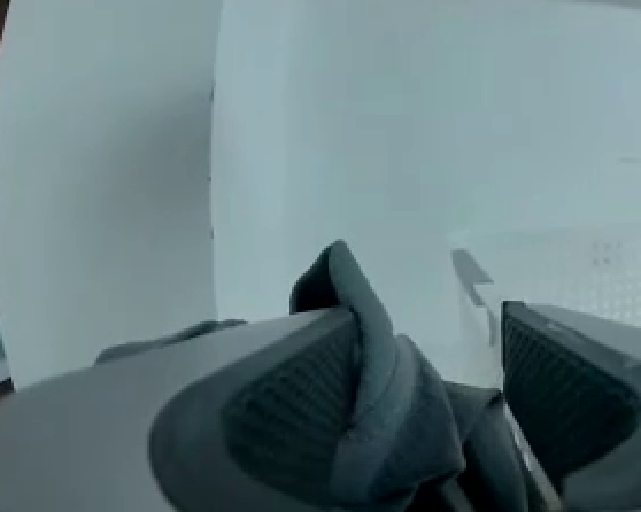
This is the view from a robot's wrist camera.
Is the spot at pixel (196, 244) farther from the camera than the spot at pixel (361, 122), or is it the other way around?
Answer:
The spot at pixel (361, 122) is farther.
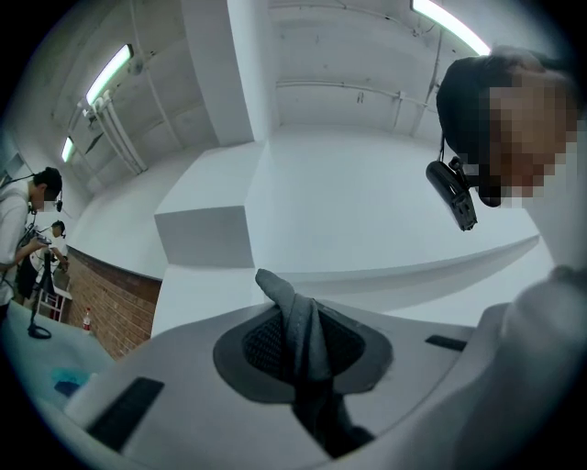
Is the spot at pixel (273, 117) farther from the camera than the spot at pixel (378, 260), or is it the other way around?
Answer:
The spot at pixel (273, 117) is farther.
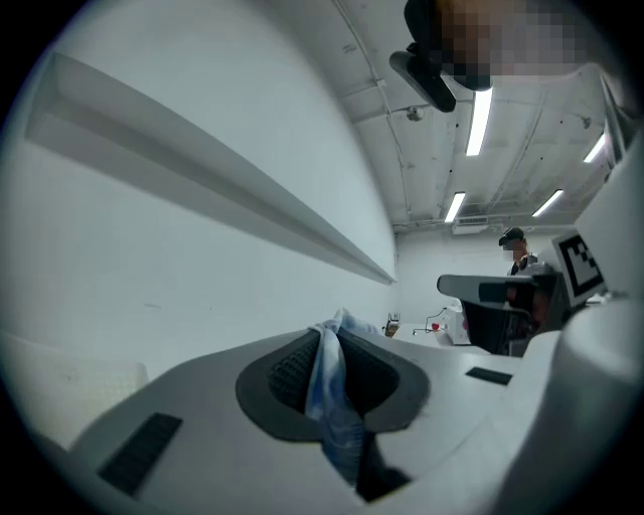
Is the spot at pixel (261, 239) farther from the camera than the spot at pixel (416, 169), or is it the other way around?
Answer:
The spot at pixel (416, 169) is farther.
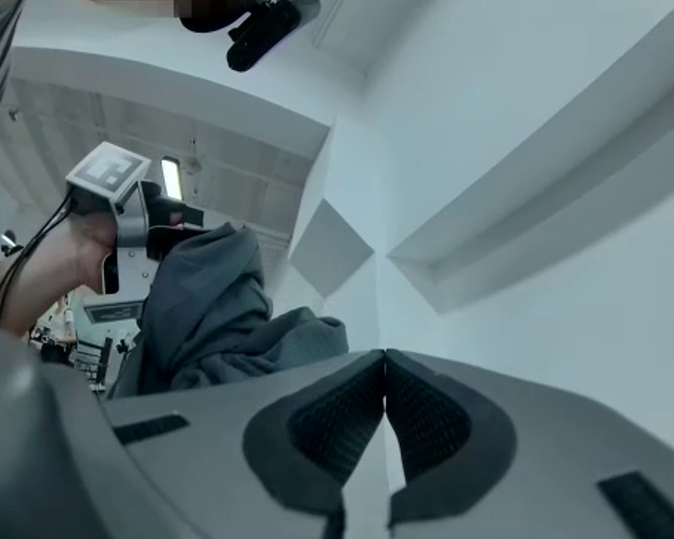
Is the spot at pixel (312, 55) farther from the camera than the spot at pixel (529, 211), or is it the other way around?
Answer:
The spot at pixel (312, 55) is farther.
